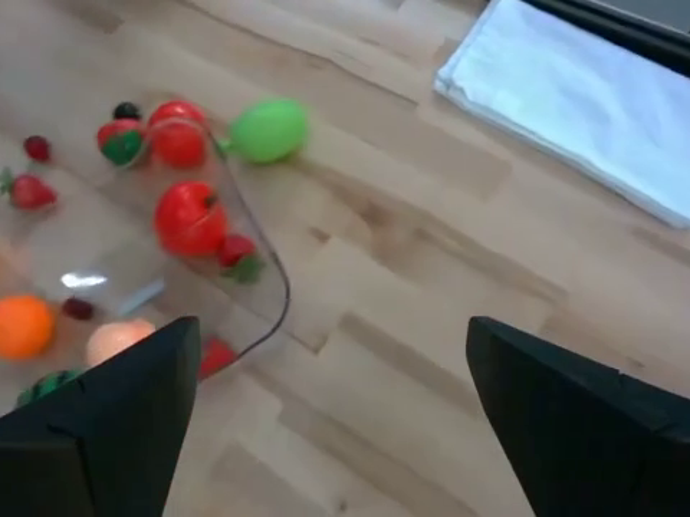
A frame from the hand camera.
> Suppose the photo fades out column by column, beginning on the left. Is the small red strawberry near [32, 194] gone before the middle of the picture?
yes
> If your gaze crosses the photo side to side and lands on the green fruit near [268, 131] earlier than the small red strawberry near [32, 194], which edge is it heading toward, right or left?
left
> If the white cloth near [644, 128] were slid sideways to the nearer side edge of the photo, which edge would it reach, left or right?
right
